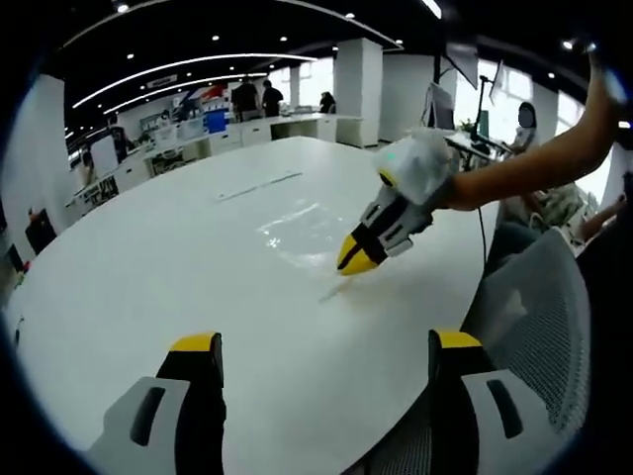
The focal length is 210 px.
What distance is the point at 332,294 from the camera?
28.3 cm

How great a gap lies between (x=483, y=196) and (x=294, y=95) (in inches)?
271.74

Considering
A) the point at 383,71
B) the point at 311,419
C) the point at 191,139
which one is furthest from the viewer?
the point at 383,71

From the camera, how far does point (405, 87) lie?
3.677 meters

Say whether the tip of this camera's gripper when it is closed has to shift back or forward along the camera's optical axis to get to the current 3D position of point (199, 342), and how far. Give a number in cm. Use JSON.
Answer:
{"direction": "back", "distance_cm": 4.0}

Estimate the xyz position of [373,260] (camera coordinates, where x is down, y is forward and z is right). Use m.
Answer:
(0.026, 0.246, 0.061)

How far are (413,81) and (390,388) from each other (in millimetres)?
5368

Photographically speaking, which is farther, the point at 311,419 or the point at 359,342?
the point at 359,342

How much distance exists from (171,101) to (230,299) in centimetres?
687.4

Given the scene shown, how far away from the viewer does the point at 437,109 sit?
708 millimetres

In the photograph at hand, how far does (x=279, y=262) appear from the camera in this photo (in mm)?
330

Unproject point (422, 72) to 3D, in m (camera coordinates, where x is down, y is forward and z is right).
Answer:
(-3.727, 3.184, 2.249)

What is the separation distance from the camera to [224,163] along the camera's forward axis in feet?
2.605

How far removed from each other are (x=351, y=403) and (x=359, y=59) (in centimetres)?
484.4

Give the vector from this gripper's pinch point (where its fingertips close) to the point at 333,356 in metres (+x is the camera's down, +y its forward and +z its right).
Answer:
(0.082, 0.085, 0.015)

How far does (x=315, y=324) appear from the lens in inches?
9.65

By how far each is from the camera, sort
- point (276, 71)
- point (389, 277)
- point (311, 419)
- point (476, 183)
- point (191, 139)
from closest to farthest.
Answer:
point (311, 419) < point (476, 183) < point (389, 277) < point (191, 139) < point (276, 71)

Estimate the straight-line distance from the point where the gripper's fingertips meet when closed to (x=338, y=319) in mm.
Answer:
138

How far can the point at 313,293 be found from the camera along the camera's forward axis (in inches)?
11.17

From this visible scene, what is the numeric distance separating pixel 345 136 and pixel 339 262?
14.920ft

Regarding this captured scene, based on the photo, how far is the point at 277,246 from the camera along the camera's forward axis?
0.363 m

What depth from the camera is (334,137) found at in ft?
10.860

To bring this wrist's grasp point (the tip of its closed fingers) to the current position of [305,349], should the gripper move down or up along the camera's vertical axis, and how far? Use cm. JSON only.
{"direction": "down", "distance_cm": 7.6}

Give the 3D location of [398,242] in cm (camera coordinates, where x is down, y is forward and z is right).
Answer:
(0.4, 22.8, 8.6)

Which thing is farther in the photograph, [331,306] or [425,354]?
[331,306]

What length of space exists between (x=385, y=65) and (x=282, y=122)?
3.547 metres

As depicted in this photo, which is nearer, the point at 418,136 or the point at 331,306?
the point at 418,136
